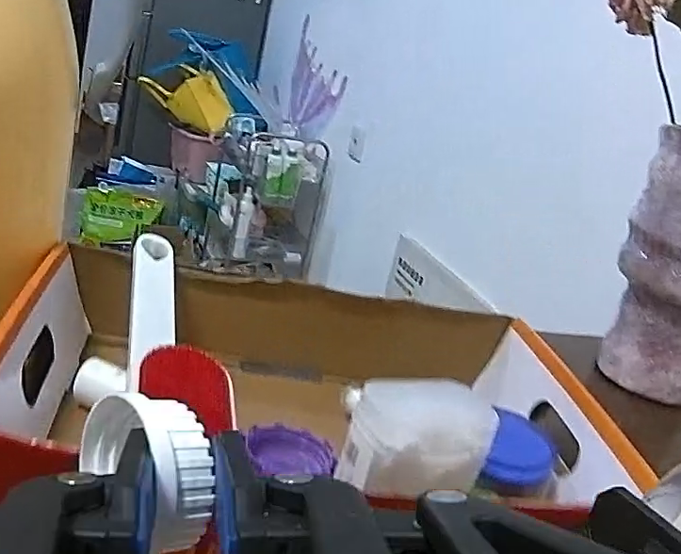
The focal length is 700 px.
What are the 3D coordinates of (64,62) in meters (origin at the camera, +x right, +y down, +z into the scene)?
(-0.169, -0.137, 0.404)

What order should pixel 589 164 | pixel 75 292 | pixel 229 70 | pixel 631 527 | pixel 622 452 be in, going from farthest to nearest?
pixel 229 70 → pixel 589 164 → pixel 75 292 → pixel 622 452 → pixel 631 527

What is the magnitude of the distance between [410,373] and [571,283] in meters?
0.68

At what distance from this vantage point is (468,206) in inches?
56.32

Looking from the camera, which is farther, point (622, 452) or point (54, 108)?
point (54, 108)

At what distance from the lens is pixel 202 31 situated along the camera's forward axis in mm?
2872

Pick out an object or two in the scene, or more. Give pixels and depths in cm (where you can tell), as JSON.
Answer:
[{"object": "white ribbed cap", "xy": [165, 473]}, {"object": "blue-lidded jar", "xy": [519, 464], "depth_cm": 36.2}, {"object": "purple lid", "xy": [288, 449]}, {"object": "open box", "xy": [11, 399], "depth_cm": 30.3}, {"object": "red-and-white scoop", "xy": [162, 343], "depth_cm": 38.0}]

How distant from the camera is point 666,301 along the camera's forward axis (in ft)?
1.95

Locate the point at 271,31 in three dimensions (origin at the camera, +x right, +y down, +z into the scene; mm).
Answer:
(-266, -1046, 2878)

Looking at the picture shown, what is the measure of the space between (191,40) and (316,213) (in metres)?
0.95

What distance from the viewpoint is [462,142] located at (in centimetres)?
146.5

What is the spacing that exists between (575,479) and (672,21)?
35.7 centimetres

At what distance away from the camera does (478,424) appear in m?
0.33

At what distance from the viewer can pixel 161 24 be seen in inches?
110.33

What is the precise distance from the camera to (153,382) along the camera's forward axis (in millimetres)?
345

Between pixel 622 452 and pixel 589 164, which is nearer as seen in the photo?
pixel 622 452

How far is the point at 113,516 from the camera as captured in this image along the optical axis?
94 millimetres

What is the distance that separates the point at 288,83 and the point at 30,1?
2.27 m
